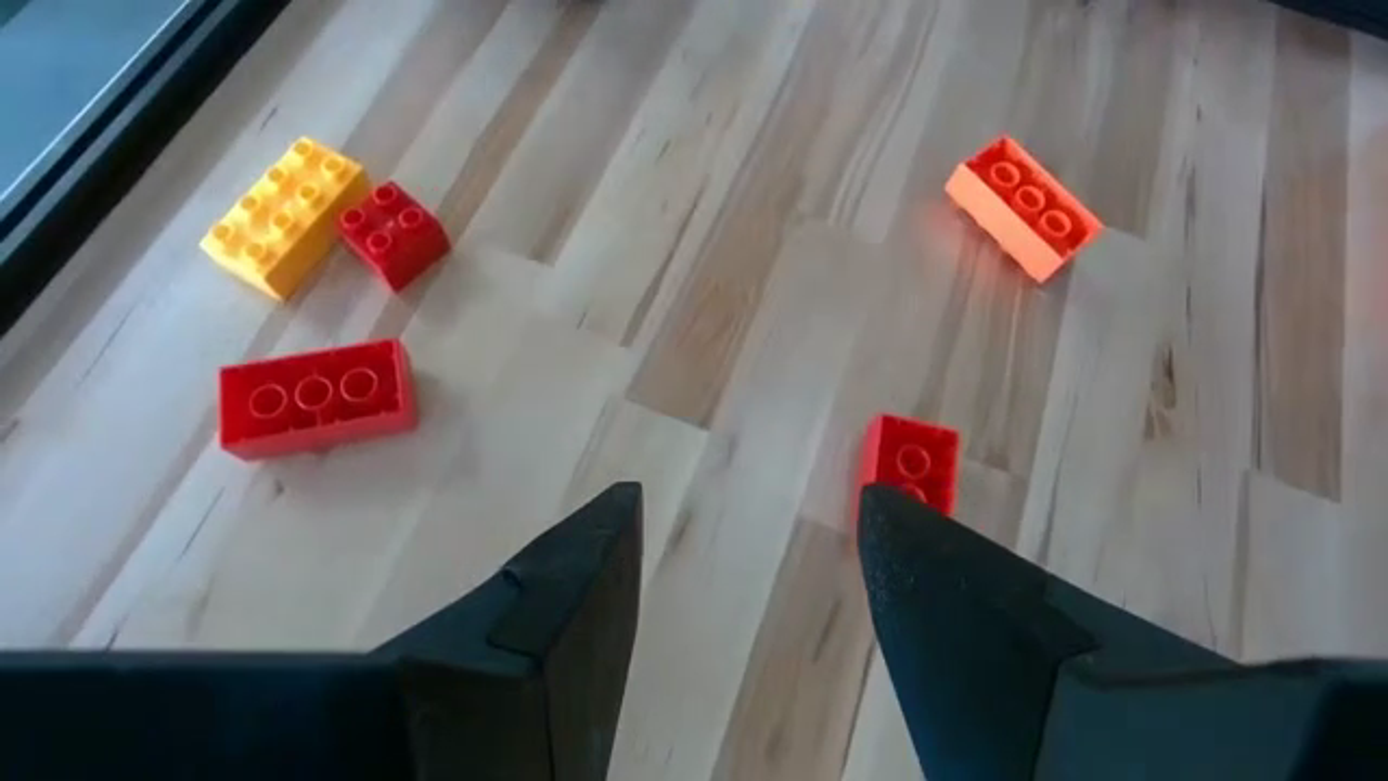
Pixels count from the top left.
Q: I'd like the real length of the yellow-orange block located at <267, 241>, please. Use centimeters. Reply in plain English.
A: I'd guess 6.6 centimetres.
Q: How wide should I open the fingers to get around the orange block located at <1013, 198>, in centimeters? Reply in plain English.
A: 3.9 centimetres wide.
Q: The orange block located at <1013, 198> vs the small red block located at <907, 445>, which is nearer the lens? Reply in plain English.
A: The small red block.
